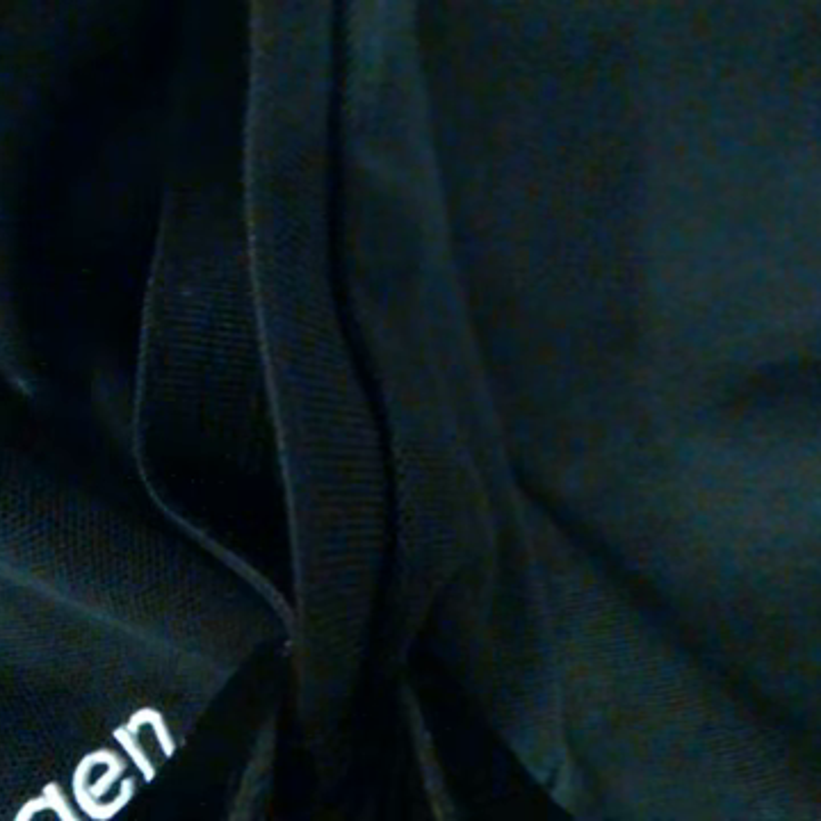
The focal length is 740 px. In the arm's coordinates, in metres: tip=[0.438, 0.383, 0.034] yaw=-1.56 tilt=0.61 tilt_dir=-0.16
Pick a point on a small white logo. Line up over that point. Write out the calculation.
Small white logo: at (106, 787)
Spot straight below the gripper: (317, 641)
Error right in the picture ≈ -0.034 m
Error up in the picture ≈ -0.023 m
Picture right, in the arm's axes = (cos(yaw), sin(yaw)) = (cos(-1.56), sin(-1.56)) = (0.011, -1.000)
Picture up, in the arm's axes = (-sin(yaw), cos(yaw)) = (1.000, 0.011)
Move = error right × picture right + error up × picture up = -0.034 × (0.011, -1.000) + (-0.023) × (1.000, 0.011) = (-0.023, 0.034) m
Goal = tip + move = (0.438, 0.383) + (-0.023, 0.034) = (0.415, 0.417) m
Length of the move = √((-0.023)² + 0.034²) = 0.041 m
Lined up before moving (within 0.02 m)? 0.041 ≥ 0.02, so no
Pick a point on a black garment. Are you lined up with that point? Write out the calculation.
Black garment: at (206, 559)
Spot straight below the gripper: (317, 641)
Error right in the picture ≈ -0.019 m
Error up in the picture ≈ 0.014 m
Picture right, in the arm's axes = (cos(yaw), sin(yaw)) = (cos(-1.56), sin(-1.56)) = (0.011, -1.000)
Picture up, in the arm's axes = (-sin(yaw), cos(yaw)) = (1.000, 0.011)
Move = error right × picture right + error up × picture up = -0.019 × (0.011, -1.000) + 0.014 × (1.000, 0.011) = (0.014, 0.019) m
Goal = tip + move = (0.438, 0.383) + (0.014, 0.019) = (0.452, 0.402) m
Length of the move = √(0.014² + 0.019²) = 0.024 m
Lined up (within 0.02 m)? 0.024 ≥ 0.02, so no
